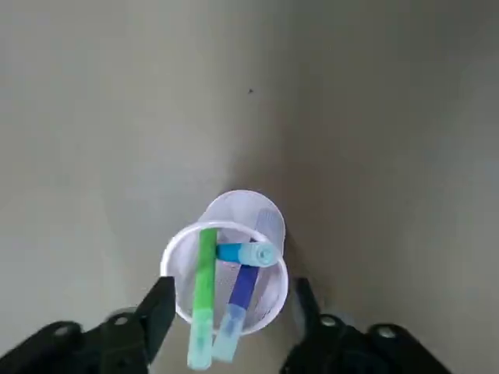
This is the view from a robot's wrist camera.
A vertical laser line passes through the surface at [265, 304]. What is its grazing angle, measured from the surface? 14 deg
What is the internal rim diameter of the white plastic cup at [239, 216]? 8 cm
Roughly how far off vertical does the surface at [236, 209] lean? 4 deg
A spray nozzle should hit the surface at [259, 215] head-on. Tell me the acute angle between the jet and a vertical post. 87 deg
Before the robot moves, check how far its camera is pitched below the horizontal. 74 deg
